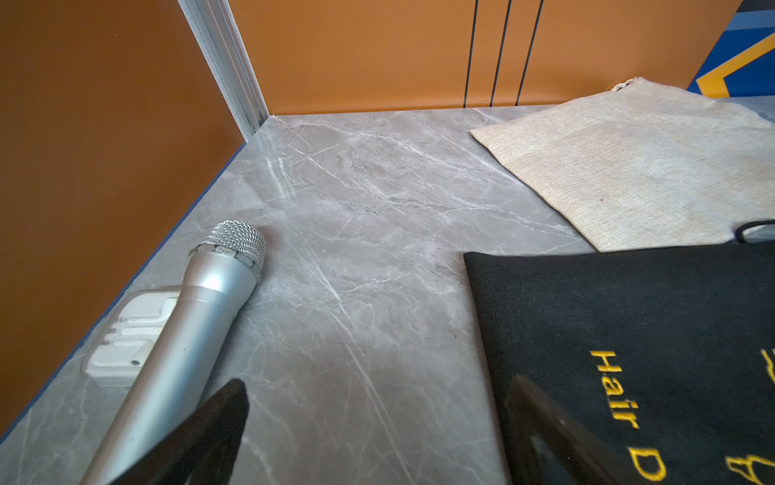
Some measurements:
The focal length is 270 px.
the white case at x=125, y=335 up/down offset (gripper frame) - Down: 0.051 m.
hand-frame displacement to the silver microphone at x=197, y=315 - Left: 0.111 m, down: 0.026 m and forward: 0.066 m.
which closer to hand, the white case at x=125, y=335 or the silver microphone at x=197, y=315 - The silver microphone.
